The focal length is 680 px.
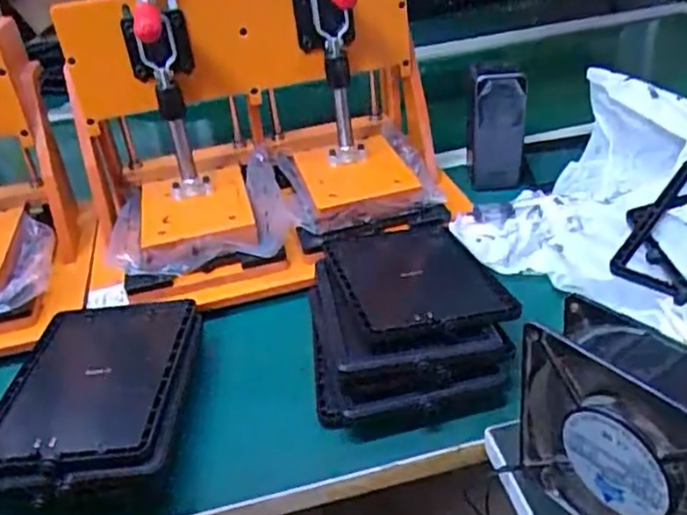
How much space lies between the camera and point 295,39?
2.103 ft

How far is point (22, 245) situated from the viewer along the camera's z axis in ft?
2.17

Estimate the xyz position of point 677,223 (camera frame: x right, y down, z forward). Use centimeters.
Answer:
(27.8, -2.9, 56.1)

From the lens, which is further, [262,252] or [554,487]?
[262,252]

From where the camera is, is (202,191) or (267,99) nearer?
(202,191)

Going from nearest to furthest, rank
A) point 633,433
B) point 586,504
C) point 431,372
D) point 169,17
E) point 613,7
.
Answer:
point 633,433 < point 586,504 < point 431,372 < point 169,17 < point 613,7

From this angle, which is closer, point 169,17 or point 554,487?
point 554,487

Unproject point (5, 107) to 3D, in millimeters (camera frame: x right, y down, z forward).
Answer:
(-317, -141, 633)

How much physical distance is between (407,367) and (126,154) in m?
0.45

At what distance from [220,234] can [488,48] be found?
79.6 centimetres

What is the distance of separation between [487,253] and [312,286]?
0.16 meters

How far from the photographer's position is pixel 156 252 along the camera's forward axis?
60.0cm

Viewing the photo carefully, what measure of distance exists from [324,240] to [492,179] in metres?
0.24

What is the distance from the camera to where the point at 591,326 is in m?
0.36

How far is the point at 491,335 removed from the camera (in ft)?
1.62

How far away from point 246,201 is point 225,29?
167 mm

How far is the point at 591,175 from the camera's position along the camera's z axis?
2.301ft

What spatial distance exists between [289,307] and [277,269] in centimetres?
4.1

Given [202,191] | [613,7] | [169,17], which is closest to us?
[169,17]

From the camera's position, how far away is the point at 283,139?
760 millimetres

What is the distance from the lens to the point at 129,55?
606 mm

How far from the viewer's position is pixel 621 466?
340 mm

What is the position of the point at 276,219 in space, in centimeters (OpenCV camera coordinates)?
(-6.2, -3.5, 62.7)
